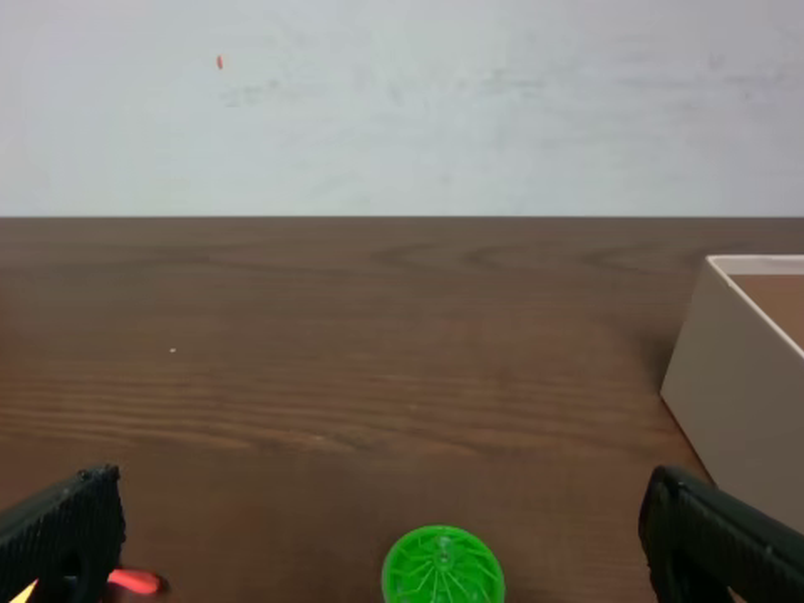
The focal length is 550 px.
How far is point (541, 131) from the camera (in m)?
0.549
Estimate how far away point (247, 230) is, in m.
0.592
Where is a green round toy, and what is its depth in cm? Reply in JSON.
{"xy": [443, 568], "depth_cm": 22.8}
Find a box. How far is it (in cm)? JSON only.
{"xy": [784, 382], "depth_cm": 24.1}
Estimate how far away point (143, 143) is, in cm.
58.0
